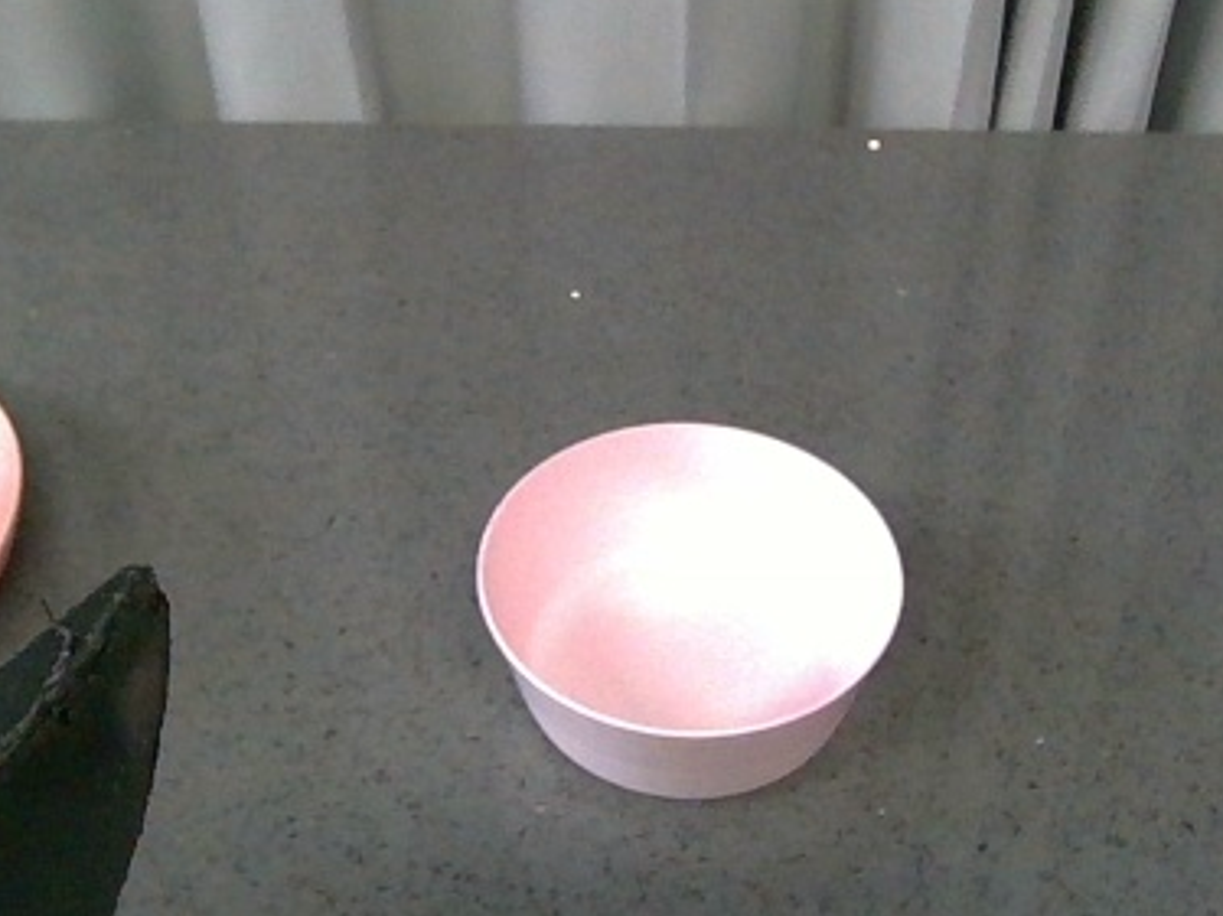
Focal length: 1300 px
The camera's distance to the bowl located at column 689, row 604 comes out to 423 mm.
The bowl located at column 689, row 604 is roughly 119 mm across.
